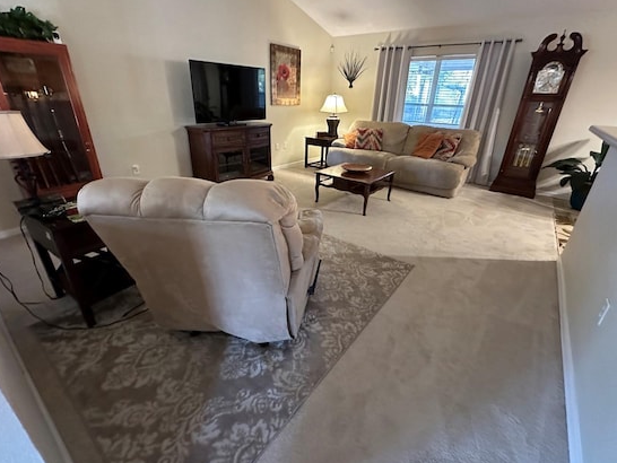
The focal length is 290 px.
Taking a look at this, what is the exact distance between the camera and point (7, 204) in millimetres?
2669

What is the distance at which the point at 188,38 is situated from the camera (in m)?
3.50

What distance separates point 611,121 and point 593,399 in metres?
4.16

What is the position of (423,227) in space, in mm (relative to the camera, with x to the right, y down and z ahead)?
(1212, -46, 3092)

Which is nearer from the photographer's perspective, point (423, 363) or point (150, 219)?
point (150, 219)

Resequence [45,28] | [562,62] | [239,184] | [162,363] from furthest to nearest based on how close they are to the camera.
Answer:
[562,62] > [45,28] > [162,363] > [239,184]

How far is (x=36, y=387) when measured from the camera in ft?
4.40

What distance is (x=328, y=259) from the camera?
2453mm

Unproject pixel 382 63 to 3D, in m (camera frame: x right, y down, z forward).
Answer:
(1.27, -2.89, 4.96)

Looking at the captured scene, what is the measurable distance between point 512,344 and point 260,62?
4.61m

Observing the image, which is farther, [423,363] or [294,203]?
[423,363]

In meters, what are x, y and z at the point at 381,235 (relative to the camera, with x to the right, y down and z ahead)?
(0.72, 0.04, 2.90)

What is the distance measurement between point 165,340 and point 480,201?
393 cm

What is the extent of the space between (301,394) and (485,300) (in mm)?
1441

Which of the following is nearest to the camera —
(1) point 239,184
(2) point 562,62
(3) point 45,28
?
(1) point 239,184

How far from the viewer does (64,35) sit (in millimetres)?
2673

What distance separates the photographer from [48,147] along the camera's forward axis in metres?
2.65

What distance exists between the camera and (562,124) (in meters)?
3.89

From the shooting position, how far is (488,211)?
356 cm

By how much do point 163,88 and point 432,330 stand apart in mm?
3751

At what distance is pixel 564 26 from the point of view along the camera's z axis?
11.7 feet

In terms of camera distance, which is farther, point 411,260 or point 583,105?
point 583,105

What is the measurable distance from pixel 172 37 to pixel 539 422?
4529 mm
